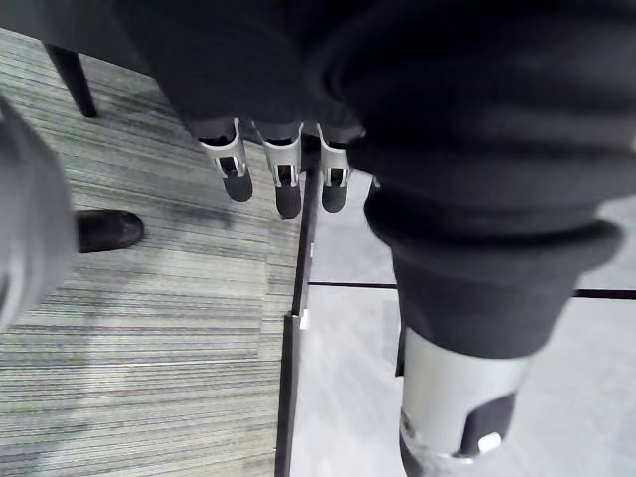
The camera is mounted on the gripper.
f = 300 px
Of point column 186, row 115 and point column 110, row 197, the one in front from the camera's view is point column 186, row 115.
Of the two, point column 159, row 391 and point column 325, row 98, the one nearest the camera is point column 325, row 98.
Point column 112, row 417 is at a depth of 20.6 inches.
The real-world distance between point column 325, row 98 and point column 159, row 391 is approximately 25.2 inches.
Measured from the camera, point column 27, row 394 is 18.5 inches away.
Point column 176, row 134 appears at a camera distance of 23.1 inches.
